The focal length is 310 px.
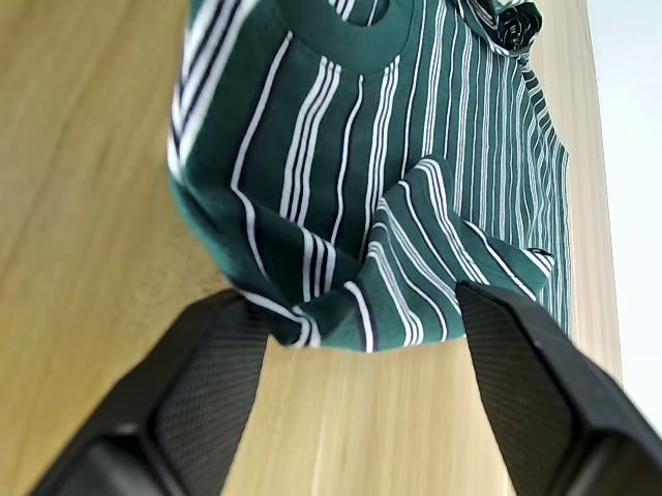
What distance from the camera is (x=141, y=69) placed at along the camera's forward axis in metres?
0.100

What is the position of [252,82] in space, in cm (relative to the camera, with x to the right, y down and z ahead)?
(-3.0, -6.7, 11.4)

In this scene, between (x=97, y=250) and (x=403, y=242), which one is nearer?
(x=97, y=250)

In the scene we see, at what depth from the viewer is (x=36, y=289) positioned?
80 mm

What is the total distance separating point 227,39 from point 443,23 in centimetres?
18.3

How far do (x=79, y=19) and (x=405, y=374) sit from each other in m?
0.194

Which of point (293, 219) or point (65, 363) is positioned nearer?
point (65, 363)

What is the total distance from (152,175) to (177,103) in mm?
24

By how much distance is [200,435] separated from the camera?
0.205ft

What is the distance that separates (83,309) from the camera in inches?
3.39

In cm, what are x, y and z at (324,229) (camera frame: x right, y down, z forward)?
(-0.5, -1.6, 13.1)

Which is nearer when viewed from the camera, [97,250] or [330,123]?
[97,250]

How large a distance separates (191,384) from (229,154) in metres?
0.078

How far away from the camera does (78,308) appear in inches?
3.36

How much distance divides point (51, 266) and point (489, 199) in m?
0.263

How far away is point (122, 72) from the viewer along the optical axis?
0.097m

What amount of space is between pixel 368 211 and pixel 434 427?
5.35 inches

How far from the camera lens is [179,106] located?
0.100 meters

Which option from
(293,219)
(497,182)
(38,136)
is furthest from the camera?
(497,182)

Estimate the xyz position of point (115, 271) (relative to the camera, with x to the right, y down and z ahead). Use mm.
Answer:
(-65, 1, 91)

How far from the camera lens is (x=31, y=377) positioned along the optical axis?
0.078m

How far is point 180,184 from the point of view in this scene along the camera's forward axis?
99mm

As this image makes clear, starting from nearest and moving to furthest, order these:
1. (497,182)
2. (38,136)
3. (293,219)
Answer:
1. (38,136)
2. (293,219)
3. (497,182)
